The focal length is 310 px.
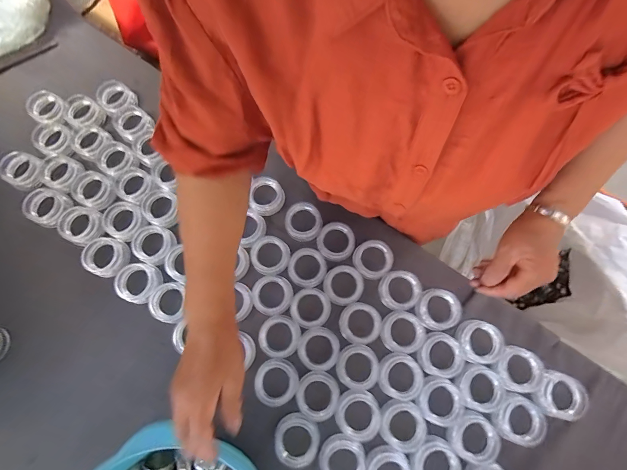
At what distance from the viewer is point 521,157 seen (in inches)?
9.64

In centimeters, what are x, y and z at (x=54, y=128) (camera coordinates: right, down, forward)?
(-52.5, -21.7, 62.3)

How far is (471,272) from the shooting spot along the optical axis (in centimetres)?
97.7

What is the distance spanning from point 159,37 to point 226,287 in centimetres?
22.9

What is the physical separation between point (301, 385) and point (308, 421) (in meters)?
0.055

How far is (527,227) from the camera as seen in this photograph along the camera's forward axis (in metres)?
0.354

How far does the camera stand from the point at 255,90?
0.753ft

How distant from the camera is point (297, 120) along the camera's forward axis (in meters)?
0.255

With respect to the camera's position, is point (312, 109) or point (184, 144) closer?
point (312, 109)

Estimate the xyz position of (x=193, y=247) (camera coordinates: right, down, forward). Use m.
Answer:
(-0.125, 0.013, 0.321)

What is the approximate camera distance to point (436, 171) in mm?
269

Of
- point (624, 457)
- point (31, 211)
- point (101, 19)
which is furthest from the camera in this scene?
point (101, 19)

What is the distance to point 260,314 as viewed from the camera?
21.08 inches

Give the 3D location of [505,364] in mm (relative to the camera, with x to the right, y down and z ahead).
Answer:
(309, 209, 494)

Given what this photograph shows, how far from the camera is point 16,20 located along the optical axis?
0.654 m

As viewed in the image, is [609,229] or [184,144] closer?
[184,144]

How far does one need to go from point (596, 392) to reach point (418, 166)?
0.535 m

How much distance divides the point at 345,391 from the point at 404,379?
0.097 m

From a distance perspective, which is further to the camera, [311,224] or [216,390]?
[311,224]

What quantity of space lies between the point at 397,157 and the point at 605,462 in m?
0.600

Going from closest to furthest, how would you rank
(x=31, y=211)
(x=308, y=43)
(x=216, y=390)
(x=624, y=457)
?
(x=308, y=43) < (x=216, y=390) < (x=624, y=457) < (x=31, y=211)

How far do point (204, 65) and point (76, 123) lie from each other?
0.588 meters

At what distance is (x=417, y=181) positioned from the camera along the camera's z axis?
0.944ft
